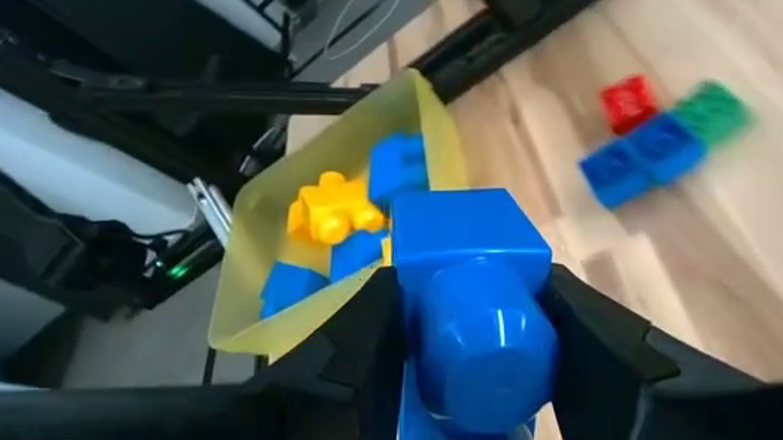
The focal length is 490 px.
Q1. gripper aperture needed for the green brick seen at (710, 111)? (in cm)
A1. I'd estimate 3.4 cm.

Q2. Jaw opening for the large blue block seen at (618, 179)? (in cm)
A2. Best guess: 3.2 cm.

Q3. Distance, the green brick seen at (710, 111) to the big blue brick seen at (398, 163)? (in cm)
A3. Close to 24.0 cm.

